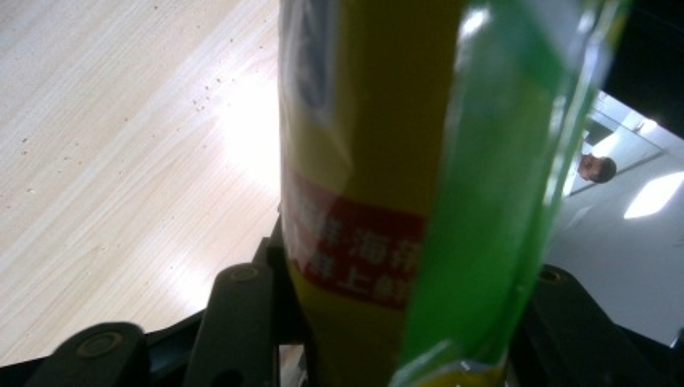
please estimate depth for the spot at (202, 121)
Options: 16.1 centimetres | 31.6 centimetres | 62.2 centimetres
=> 31.6 centimetres
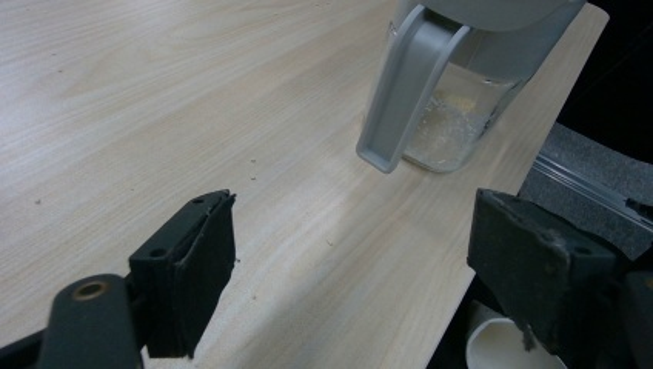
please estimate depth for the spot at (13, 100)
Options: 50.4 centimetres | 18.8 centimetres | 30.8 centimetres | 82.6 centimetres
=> 18.8 centimetres
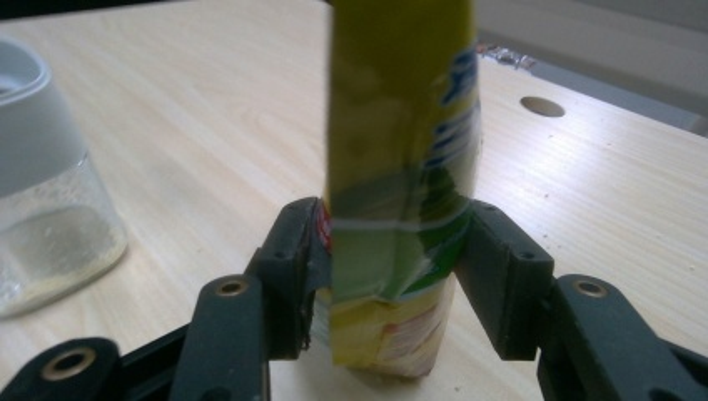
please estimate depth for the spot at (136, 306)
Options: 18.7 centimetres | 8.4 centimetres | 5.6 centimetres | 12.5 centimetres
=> 18.7 centimetres
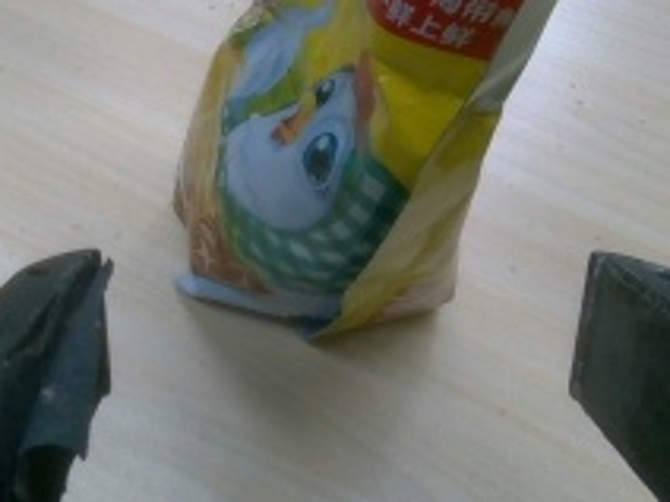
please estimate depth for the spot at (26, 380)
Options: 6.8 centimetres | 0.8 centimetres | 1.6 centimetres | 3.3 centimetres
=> 6.8 centimetres
